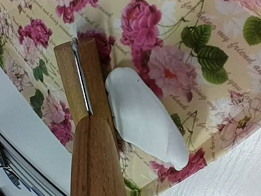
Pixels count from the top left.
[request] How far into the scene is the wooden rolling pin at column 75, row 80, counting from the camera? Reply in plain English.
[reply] Its depth is about 15.5 cm.
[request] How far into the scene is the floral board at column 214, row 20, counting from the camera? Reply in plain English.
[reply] Its depth is about 11.5 cm.
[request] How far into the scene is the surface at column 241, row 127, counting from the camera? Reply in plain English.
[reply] Its depth is about 12.9 cm.
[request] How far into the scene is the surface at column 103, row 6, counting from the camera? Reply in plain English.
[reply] Its depth is about 15.1 cm.
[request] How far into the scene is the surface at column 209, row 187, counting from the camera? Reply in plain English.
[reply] Its depth is about 16.3 cm.
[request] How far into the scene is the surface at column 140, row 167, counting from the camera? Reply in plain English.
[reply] Its depth is about 19.6 cm.
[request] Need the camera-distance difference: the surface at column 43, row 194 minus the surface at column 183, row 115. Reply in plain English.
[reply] The gap is 23.7 cm.
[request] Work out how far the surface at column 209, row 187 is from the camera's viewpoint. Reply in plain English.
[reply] Roughly 16.3 cm.
